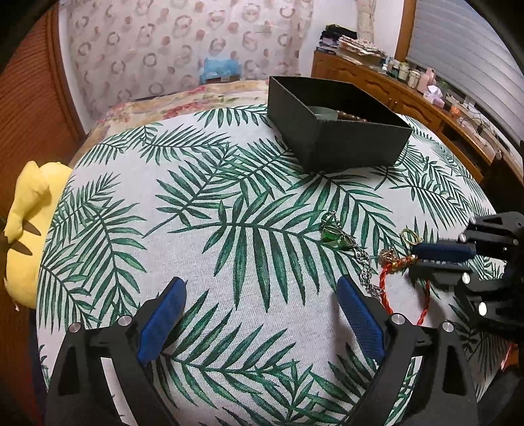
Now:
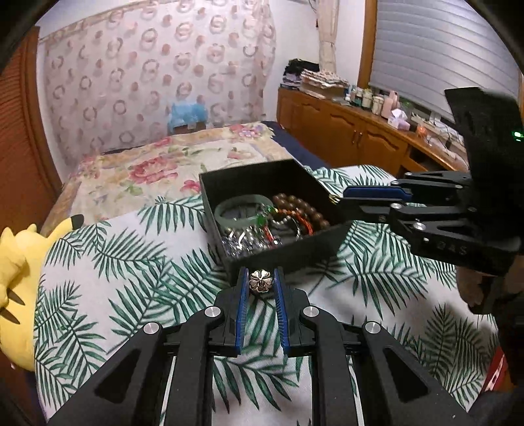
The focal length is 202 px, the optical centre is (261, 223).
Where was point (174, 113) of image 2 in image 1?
[206, 67]
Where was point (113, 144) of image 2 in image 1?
[141, 95]
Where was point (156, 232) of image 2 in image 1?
[217, 126]
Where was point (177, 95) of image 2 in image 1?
[211, 50]
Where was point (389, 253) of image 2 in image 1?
[436, 181]
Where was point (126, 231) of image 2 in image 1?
[182, 126]
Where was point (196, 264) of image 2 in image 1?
[264, 149]
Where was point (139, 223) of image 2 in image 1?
[197, 121]
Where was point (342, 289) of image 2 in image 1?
[402, 192]
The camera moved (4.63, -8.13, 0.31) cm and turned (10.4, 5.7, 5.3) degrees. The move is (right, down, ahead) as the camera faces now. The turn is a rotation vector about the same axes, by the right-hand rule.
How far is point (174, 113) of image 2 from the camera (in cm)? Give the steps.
In image 1: (206, 67)
Lens distortion: too large to triangulate
Depth ≈ 155.9 cm
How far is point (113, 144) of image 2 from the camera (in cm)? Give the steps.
In image 1: (141, 95)
Lens distortion: too large to triangulate
Depth ≈ 142.4 cm
